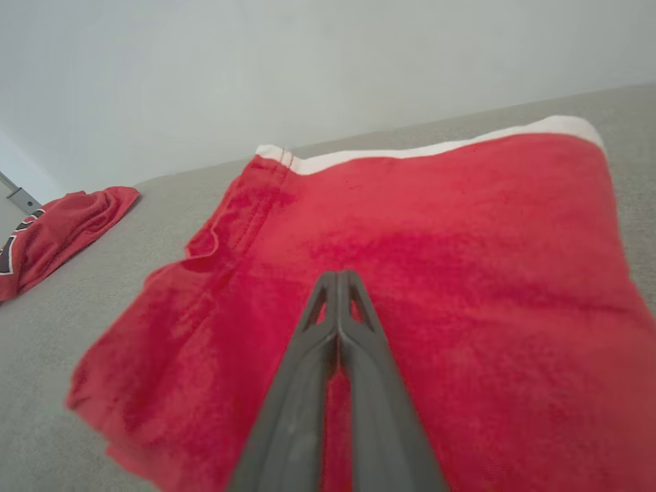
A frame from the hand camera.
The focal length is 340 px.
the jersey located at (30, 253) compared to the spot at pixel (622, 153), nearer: the spot at pixel (622, 153)
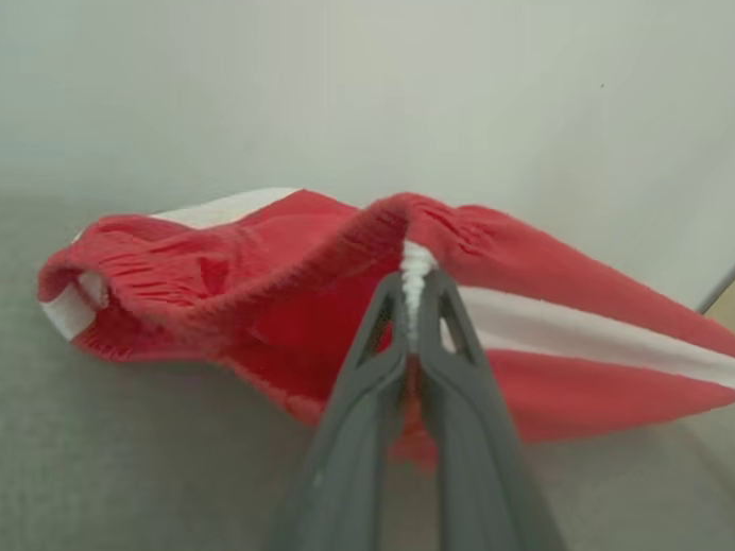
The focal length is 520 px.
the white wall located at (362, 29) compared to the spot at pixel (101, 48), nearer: the spot at pixel (101, 48)
